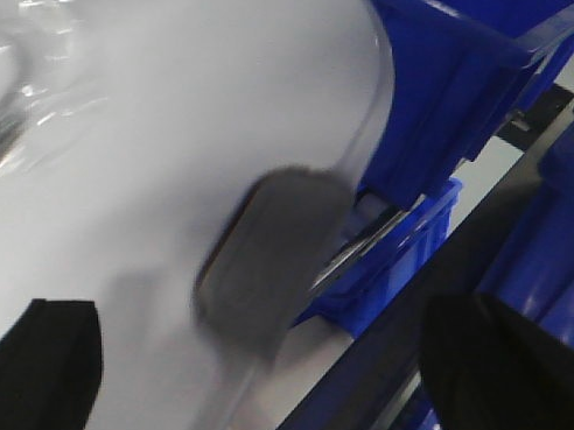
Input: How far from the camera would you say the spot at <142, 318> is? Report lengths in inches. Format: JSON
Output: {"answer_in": 7}
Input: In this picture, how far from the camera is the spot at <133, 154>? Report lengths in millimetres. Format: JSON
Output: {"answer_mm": 220}
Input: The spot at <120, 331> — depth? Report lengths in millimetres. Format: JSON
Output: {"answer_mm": 177}
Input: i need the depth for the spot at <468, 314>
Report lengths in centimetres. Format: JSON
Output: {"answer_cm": 10}
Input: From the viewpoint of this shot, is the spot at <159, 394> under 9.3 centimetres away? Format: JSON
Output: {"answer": false}
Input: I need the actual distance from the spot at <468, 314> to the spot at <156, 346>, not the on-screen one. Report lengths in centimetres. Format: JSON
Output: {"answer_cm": 11}
